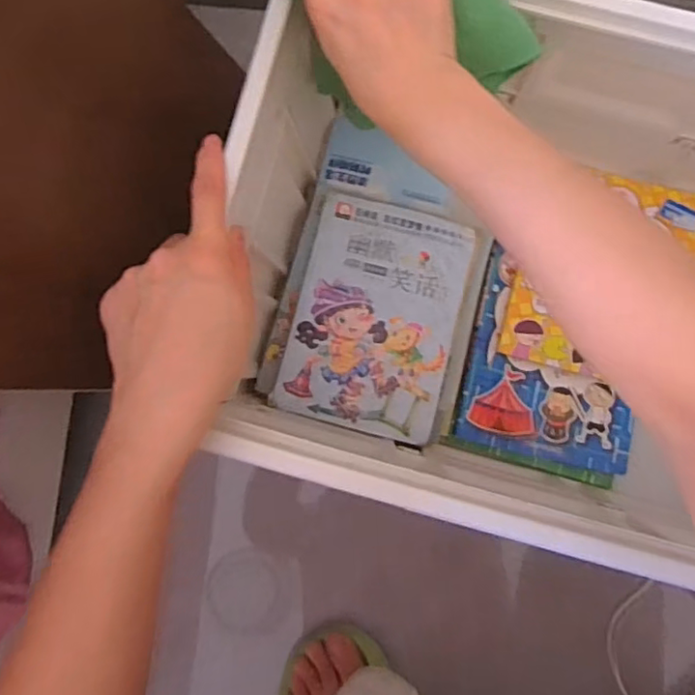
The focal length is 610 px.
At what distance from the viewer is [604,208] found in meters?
0.275

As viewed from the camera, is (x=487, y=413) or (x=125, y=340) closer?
(x=125, y=340)

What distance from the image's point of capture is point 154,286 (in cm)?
34.4

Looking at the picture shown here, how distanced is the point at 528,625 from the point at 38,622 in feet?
1.643

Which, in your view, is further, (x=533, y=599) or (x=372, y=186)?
(x=533, y=599)

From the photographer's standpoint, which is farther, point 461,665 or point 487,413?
point 461,665

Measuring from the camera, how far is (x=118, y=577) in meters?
0.322

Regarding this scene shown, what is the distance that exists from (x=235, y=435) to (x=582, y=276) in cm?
21.3

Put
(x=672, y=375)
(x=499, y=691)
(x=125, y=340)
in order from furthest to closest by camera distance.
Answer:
1. (x=499, y=691)
2. (x=125, y=340)
3. (x=672, y=375)

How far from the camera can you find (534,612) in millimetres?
653

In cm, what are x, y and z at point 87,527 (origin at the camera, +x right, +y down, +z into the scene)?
(-13.2, 9.0, 32.7)

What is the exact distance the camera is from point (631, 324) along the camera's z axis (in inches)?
10.61

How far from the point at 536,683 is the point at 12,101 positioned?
0.685m

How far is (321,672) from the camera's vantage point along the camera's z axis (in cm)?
60.3

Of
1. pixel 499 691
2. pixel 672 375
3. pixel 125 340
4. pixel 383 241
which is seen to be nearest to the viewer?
pixel 672 375

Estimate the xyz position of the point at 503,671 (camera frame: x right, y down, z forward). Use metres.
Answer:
(0.162, 0.331, 0.653)

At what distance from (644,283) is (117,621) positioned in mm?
302

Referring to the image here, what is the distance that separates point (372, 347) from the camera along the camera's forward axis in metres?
0.556

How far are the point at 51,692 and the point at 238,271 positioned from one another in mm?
226

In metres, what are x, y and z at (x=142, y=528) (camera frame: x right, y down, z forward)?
(-0.104, 0.090, 0.325)

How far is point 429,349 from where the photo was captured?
1.801 feet

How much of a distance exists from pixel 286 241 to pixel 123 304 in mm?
242

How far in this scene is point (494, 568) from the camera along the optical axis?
67.2cm
